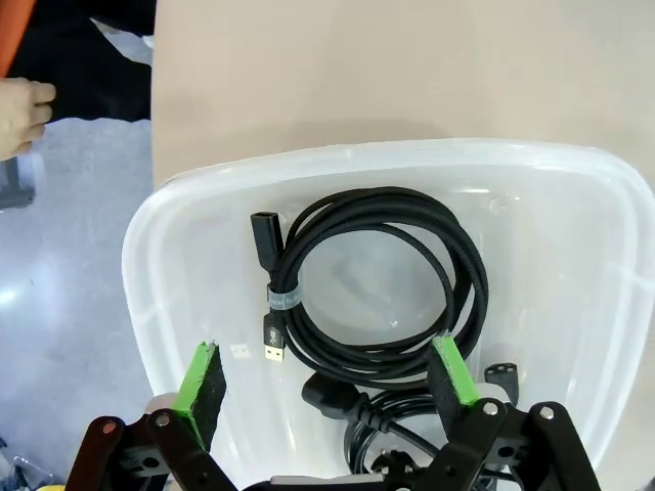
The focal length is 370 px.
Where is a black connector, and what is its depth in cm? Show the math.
Location: (264, 222)
Edges: (263, 212), (274, 269)
Size in the image = √((274 − 263)² + (269 − 212)²) = 58 px
True size ≈ 3.3 cm
Depth = focal length × true size ÷ size in the image = 370 × 3.3 ÷ 58 = 21.1 cm
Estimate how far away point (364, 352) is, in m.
0.225
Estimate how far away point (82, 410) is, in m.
1.563
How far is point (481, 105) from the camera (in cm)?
20.2
